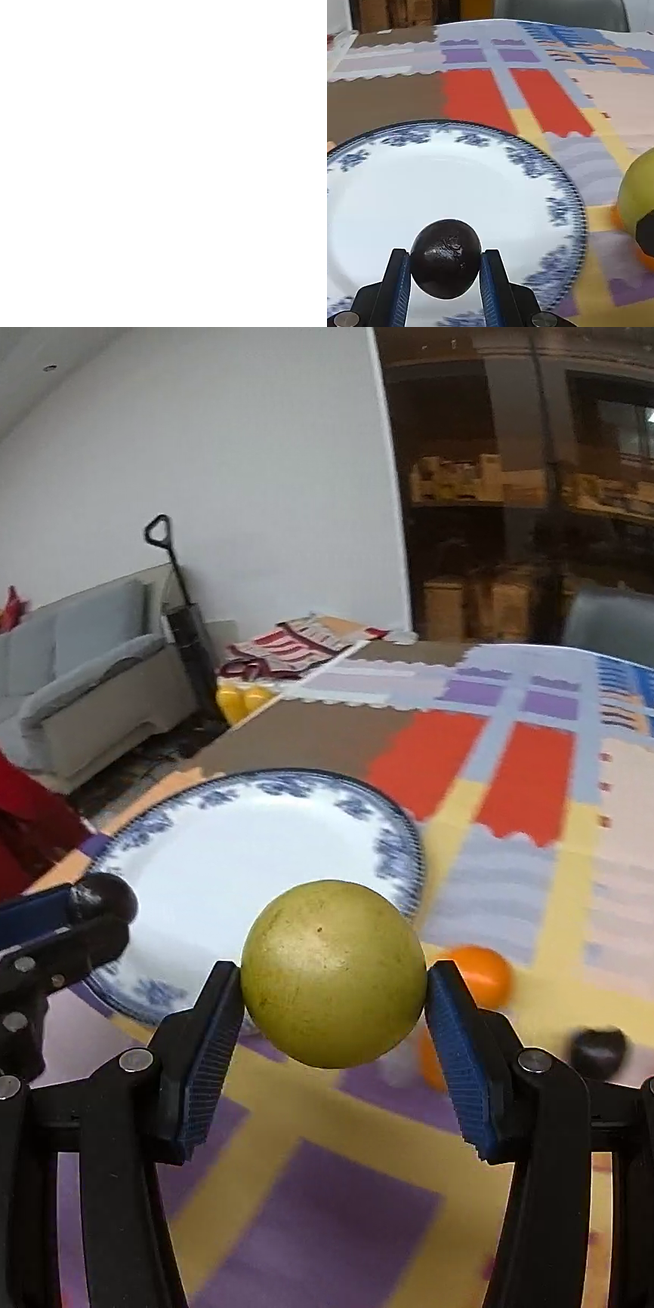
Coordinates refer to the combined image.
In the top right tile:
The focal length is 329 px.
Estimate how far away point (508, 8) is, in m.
0.674
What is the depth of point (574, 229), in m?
0.207
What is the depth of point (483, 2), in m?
1.151
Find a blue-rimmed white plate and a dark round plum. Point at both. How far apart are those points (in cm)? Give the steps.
Blue-rimmed white plate: at (352, 208), depth: about 23.9 cm
Dark round plum: at (446, 265), depth: about 11.3 cm
Difference across the image: about 7.0 cm
Depth difference = 23.9 - 11.3 = 12.6 cm
Total distance = sqrt(difference across the image^2 + depth difference^2) = sqrt(7.0^2 + 12.6^2) = 14.4 cm
